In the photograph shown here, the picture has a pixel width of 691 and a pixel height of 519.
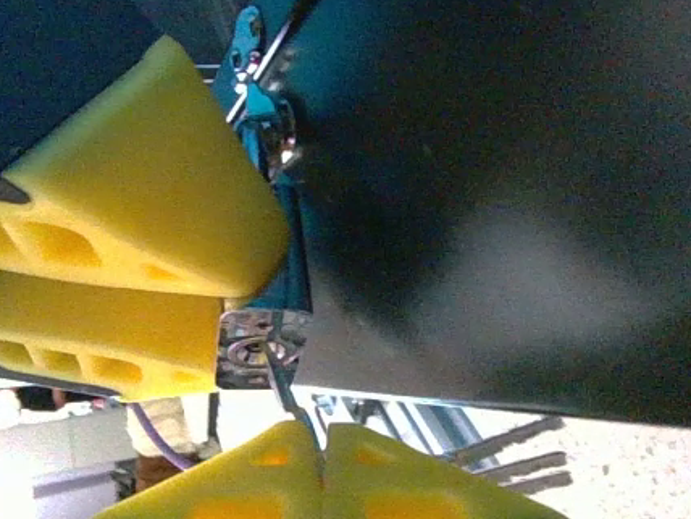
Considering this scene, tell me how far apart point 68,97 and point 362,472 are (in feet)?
0.213

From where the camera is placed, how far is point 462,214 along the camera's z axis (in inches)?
3.03

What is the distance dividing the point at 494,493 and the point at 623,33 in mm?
49

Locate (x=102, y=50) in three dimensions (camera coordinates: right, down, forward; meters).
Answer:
(-0.038, -0.032, 0.094)

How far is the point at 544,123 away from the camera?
2.41 inches

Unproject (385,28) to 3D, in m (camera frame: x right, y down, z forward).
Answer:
(0.005, -0.031, 0.084)

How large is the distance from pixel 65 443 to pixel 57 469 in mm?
215

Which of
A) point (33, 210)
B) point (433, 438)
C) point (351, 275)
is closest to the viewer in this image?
point (33, 210)

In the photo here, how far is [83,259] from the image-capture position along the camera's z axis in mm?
96

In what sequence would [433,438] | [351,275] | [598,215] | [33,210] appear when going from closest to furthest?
[598,215] < [33,210] < [351,275] < [433,438]

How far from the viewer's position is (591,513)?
31.6cm

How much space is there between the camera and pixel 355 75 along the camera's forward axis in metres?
0.094

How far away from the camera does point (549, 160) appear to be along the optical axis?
0.061m

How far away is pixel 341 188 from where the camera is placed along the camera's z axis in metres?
0.106

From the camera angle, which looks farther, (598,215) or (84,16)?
(84,16)

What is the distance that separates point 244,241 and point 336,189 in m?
0.019

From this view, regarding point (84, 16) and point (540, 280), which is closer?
point (540, 280)

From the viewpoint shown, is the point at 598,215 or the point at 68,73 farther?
the point at 68,73

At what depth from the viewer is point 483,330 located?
7.7cm

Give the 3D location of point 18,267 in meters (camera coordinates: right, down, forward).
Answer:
(-0.052, 0.001, 0.098)

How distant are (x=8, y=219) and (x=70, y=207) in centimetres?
1.2

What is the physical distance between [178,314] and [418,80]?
0.233 ft

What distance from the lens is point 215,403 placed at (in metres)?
1.110
